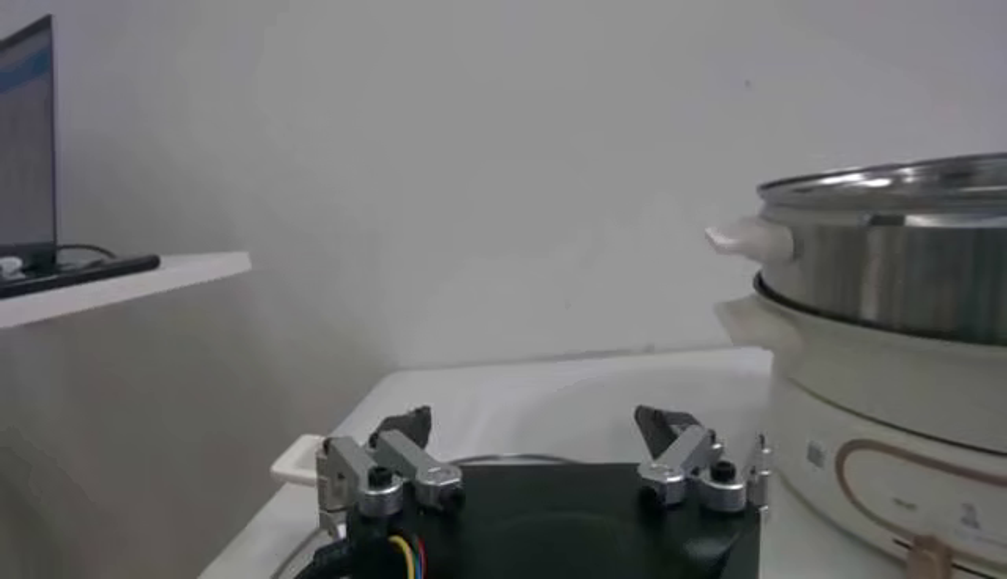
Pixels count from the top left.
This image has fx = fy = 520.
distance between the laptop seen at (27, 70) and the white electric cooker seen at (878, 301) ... 83.1 cm.
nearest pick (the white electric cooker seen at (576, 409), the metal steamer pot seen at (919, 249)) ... The metal steamer pot.
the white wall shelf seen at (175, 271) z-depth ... 41.6 cm.
